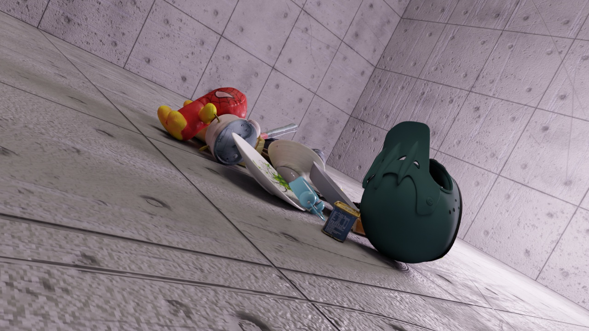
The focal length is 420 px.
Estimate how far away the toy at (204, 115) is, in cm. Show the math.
Endpoints: (161, 125), (246, 99)
True size ≈ 21.7 cm
Size in the image = sqrt((246 - 161)^2 + (125 - 99)^2) = 89 px
Distance = focal length * true size / size in the image = 420 * 21.7 / 89 = 102.4 cm
